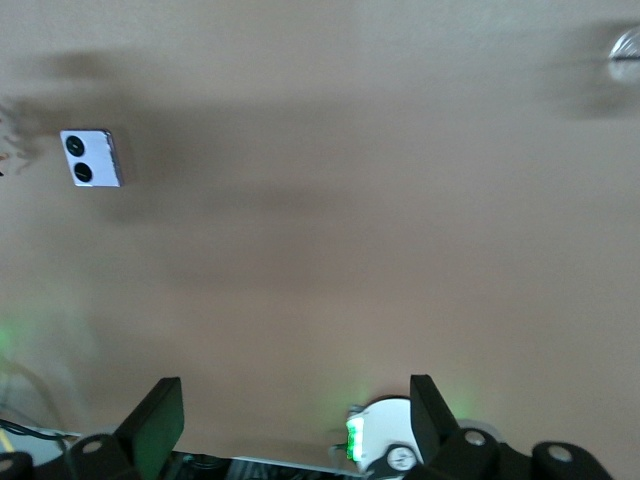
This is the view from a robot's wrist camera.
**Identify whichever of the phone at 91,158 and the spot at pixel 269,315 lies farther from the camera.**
spot at pixel 269,315

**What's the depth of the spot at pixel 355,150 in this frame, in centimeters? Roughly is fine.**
52

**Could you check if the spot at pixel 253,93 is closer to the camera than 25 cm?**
no

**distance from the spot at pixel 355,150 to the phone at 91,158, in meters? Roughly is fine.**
0.39

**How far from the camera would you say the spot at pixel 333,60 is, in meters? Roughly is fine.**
0.47

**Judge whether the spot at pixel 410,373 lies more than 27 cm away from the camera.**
yes

